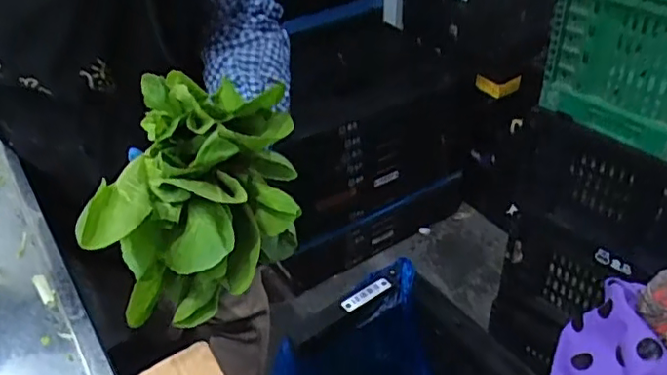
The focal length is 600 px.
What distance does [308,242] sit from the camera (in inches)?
59.35

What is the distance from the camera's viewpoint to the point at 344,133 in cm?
130.5

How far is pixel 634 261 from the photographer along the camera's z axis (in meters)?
0.889

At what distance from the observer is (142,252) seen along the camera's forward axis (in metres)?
0.430

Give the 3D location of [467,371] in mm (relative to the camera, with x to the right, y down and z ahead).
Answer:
(202, 276, 896)

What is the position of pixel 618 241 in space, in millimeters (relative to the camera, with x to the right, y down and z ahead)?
(432, 82, 902)

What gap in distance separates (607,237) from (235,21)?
2.096ft

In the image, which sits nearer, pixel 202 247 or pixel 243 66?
pixel 202 247

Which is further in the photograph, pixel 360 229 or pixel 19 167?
pixel 360 229

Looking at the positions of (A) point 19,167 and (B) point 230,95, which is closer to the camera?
(B) point 230,95

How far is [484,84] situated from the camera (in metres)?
1.518

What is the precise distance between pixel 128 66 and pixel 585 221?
0.716m

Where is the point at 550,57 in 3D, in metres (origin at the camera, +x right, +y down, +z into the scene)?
(0.312, -0.187, 0.857)

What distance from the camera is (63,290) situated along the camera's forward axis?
58.5 cm

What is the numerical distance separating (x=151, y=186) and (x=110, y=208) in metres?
0.049

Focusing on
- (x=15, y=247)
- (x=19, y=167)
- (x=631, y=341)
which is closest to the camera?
(x=631, y=341)

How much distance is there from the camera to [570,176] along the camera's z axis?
3.067ft

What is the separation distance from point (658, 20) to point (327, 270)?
1.041 meters

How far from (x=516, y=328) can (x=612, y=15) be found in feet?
2.096

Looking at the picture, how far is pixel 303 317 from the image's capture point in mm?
1514

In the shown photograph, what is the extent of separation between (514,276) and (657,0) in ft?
1.840

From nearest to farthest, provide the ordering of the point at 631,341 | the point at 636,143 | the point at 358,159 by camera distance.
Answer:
the point at 631,341 → the point at 636,143 → the point at 358,159

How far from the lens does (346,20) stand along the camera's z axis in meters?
1.646
